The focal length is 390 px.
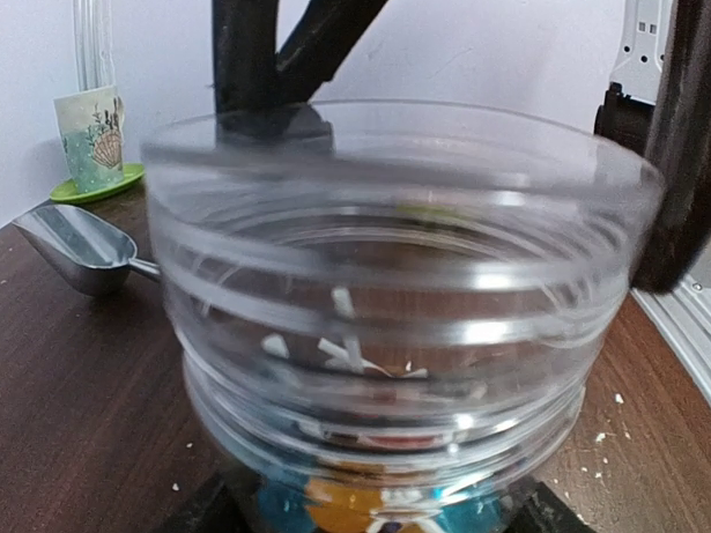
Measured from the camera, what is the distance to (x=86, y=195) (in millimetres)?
409

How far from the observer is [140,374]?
0.595 feet

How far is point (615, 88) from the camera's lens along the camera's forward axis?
27.4cm

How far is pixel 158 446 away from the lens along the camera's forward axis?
14.3 centimetres

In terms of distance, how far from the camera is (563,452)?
5.59 inches

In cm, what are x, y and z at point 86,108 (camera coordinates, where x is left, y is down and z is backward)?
(33.9, -20.0, -38.2)

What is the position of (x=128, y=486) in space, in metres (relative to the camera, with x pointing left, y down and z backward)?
(0.094, 0.089, -0.124)

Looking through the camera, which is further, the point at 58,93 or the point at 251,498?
the point at 58,93

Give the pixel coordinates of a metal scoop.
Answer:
(76, 250)

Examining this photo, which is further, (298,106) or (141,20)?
(141,20)

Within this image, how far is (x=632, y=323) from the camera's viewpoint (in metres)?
0.223

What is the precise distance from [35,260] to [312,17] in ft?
1.231

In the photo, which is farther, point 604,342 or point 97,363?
point 604,342

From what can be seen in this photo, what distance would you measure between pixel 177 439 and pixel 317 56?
158mm

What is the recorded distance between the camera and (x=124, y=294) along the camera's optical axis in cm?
24.7

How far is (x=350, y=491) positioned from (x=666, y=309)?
29.8cm

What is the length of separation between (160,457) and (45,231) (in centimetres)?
20.2

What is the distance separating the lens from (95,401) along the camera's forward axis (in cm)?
16.1
